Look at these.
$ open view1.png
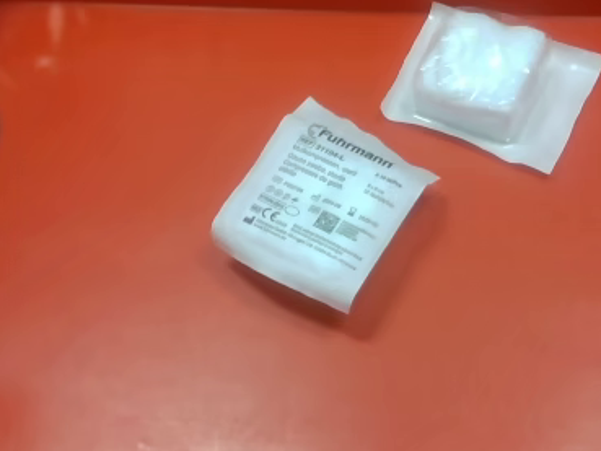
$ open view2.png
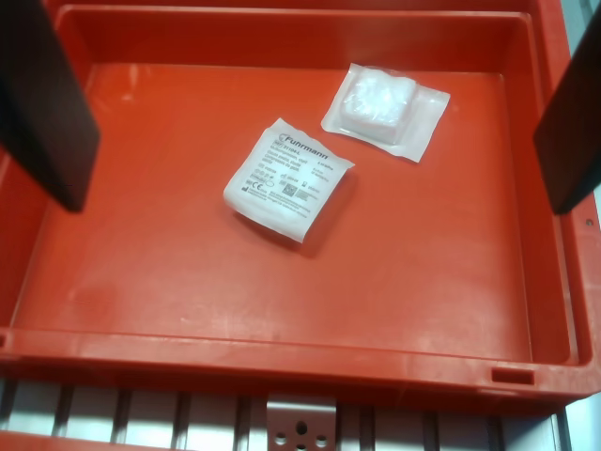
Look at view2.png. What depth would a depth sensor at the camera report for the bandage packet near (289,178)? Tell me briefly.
Around 16.3 inches.
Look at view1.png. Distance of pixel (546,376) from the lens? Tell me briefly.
It's about 15.7 inches away.
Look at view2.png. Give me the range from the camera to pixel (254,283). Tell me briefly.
About 16.1 inches.
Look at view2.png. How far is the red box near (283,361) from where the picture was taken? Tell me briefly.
It's 12.1 inches away.
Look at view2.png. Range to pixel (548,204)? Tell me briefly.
Around 14.5 inches.
